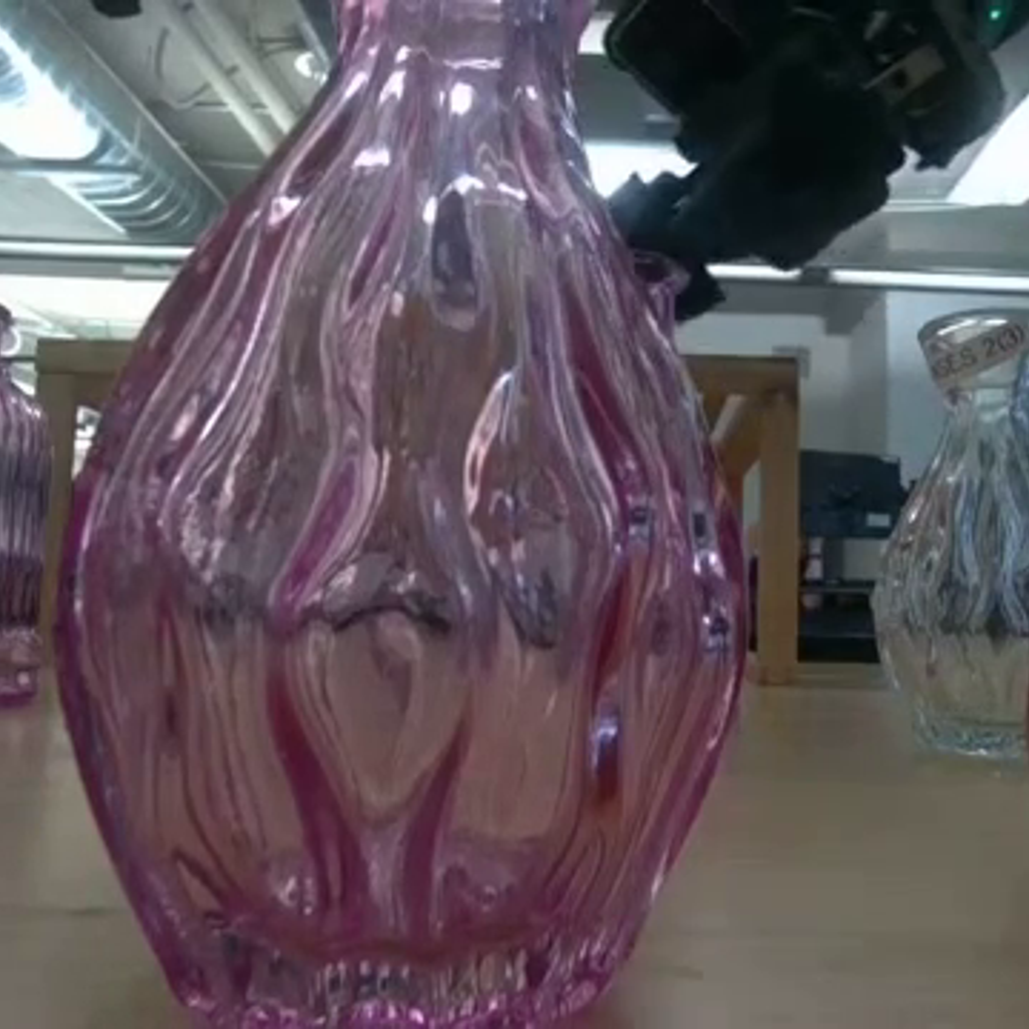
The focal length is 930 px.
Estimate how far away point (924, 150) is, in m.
0.308
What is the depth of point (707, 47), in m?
0.337
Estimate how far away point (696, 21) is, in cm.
33.0
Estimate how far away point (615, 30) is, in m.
0.350
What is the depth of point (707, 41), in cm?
33.5
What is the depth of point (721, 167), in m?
0.289
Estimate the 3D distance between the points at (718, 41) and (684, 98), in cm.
2.8
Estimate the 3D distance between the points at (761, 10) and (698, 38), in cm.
2.4
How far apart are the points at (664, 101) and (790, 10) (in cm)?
5.7
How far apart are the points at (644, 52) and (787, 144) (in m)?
0.079
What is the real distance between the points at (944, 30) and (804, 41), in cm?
8.3
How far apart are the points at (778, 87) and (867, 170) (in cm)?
3.8
